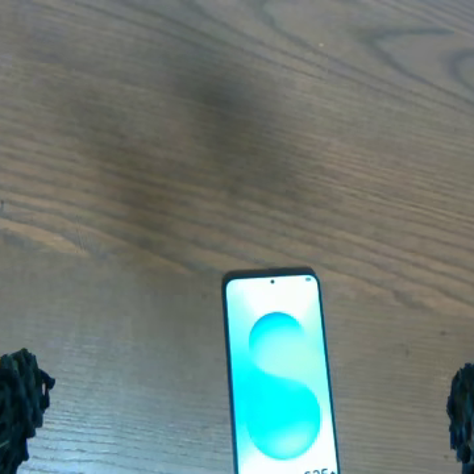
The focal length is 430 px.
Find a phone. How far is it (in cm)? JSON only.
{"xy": [277, 354], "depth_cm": 31.2}
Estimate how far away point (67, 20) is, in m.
0.339
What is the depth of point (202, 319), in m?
0.314
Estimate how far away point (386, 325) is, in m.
0.346
